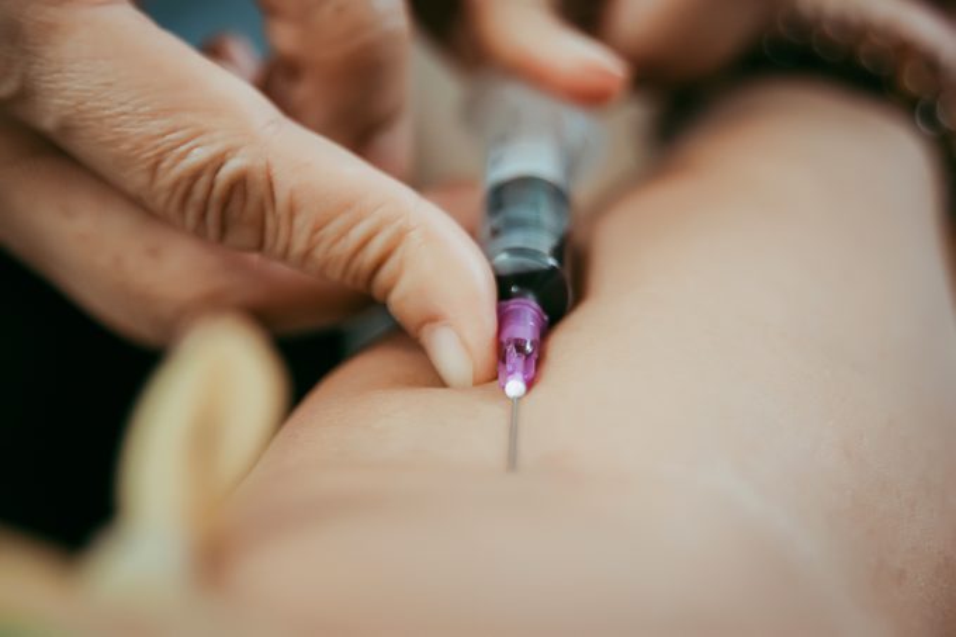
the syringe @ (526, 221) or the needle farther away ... syringe
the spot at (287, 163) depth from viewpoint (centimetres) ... 21.5
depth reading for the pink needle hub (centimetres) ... 20.8
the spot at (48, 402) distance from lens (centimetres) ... 25.8
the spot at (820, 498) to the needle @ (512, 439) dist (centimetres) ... 4.5
